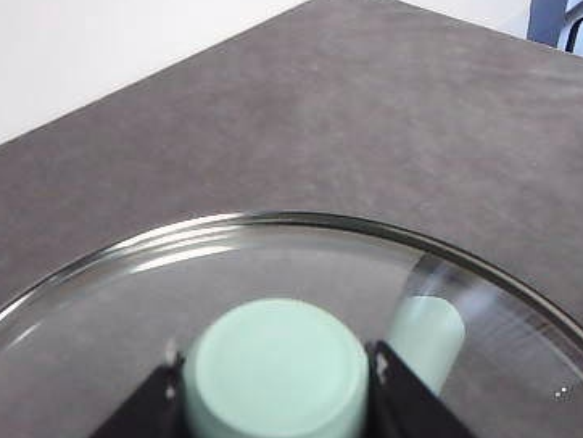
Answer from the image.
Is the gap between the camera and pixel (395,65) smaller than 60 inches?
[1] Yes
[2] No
1
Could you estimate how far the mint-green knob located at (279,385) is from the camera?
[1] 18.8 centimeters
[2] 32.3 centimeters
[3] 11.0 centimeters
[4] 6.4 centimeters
3
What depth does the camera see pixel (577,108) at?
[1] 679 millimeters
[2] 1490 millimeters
1
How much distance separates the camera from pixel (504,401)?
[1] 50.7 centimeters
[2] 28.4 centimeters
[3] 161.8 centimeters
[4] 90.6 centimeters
2
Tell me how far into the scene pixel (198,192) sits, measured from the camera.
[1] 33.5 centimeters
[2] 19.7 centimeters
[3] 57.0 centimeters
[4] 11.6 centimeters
3
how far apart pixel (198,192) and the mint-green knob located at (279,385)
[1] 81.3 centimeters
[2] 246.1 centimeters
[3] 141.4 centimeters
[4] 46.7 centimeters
4
